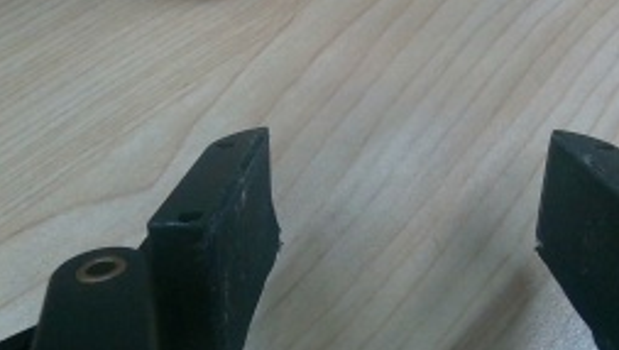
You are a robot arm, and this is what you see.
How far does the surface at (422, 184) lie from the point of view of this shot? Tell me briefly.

From the viewpoint of this photo, the surface at (422, 184) is 0.119 m away.

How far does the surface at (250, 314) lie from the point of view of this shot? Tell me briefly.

From the viewpoint of this photo, the surface at (250, 314) is 0.085 m away.

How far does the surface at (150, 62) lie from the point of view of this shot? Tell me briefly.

From the viewpoint of this photo, the surface at (150, 62) is 0.143 m away.

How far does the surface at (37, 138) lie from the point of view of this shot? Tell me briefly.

From the viewpoint of this photo, the surface at (37, 138) is 0.135 m away.

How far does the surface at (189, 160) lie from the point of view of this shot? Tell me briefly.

From the viewpoint of this photo, the surface at (189, 160) is 0.129 m away.

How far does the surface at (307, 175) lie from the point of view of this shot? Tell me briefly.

From the viewpoint of this photo, the surface at (307, 175) is 0.124 m away.

